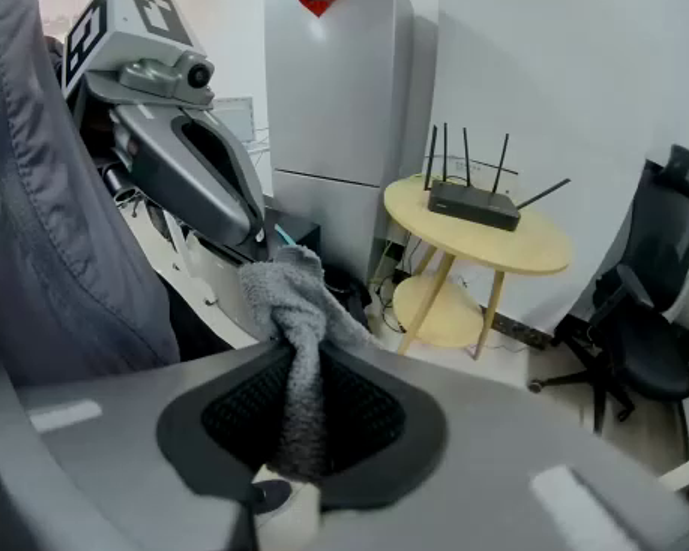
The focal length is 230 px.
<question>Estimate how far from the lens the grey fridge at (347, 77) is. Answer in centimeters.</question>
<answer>59.5 cm.</answer>
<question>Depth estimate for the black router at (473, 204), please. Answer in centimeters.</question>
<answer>52.9 cm.</answer>
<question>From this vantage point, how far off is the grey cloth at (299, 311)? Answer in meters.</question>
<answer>0.109 m.</answer>
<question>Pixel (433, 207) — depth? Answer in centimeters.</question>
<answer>57.4 cm.</answer>
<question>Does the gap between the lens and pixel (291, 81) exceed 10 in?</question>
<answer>Yep.</answer>
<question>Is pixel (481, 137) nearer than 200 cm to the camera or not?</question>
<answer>Yep.</answer>
